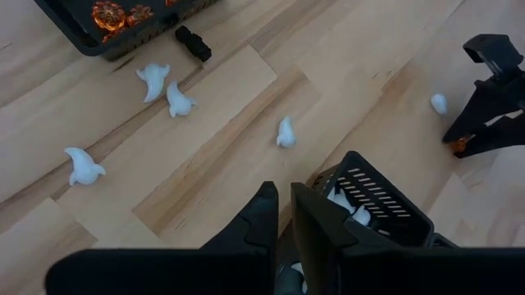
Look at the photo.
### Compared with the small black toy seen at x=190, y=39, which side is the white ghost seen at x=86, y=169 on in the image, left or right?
Left.

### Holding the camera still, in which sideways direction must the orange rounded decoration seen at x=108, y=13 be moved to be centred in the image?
Right.

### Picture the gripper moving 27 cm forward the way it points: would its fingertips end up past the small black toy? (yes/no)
Yes.

